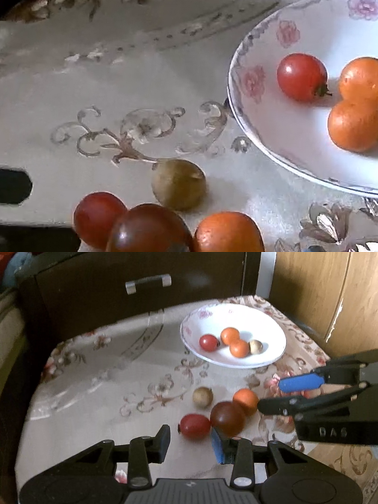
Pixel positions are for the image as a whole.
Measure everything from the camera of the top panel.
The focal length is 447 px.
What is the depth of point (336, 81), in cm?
28.3
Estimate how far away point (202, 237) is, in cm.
19.3
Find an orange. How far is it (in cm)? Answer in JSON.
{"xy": [229, 248], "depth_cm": 18.8}
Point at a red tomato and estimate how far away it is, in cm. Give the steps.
Position in the image: (301, 77)
Endpoints: (276, 78), (327, 78)
Apparent size = 327 − 276 = 51 px
Actual size ≈ 3.0 cm
Distance from the camera = focal length × actual size / apparent size = 447 × 3.0 / 51 = 26.3 cm
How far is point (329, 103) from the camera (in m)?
0.27
